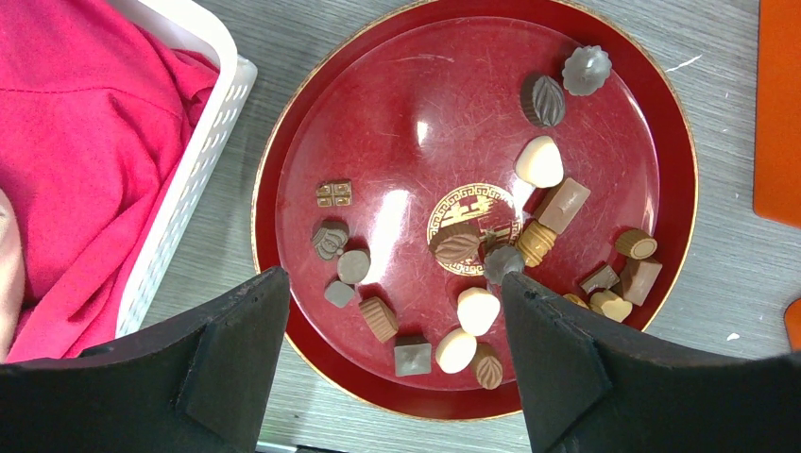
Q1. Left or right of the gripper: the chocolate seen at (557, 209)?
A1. Right

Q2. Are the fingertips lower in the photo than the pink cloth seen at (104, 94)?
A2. Yes

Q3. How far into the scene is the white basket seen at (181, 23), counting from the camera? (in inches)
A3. 6.6 inches

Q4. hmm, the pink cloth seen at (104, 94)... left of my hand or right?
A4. Left

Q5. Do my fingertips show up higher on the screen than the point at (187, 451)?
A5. Yes

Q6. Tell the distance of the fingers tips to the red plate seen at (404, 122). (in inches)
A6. 5.8 inches

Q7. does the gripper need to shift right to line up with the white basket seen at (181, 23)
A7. No

